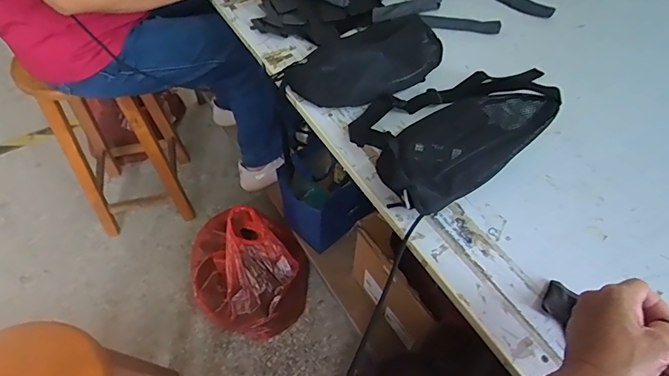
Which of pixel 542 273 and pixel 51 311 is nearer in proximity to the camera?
pixel 542 273

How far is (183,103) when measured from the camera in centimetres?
173.0

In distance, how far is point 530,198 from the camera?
62.3 centimetres

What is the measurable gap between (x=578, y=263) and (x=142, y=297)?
1195mm

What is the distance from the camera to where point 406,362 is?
2.600 feet

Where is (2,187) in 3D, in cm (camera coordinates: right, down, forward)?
(-119.9, -0.1, 156.2)

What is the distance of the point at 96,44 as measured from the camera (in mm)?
804

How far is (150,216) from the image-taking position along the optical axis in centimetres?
148.3

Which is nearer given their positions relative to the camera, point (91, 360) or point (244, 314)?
point (91, 360)

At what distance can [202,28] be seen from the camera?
97.5cm

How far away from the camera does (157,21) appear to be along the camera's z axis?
3.103 feet

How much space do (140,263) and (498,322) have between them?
1.193m

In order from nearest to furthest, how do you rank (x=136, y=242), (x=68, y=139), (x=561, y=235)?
(x=561, y=235)
(x=68, y=139)
(x=136, y=242)

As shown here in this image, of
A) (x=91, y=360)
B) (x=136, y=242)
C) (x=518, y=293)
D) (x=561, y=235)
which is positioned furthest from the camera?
(x=136, y=242)

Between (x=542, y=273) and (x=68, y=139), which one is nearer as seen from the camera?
(x=542, y=273)

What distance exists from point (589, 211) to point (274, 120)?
2.498ft

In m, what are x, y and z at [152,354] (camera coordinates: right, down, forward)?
(-0.514, 0.472, 1.222)

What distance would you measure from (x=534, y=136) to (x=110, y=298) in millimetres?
1229

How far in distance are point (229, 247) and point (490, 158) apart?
30.03 inches

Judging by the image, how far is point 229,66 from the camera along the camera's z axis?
104.9cm

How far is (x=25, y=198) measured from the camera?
1.543 metres

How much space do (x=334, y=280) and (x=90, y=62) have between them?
2.521ft

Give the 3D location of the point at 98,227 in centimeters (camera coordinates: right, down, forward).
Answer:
(-80.0, 13.2, 146.1)
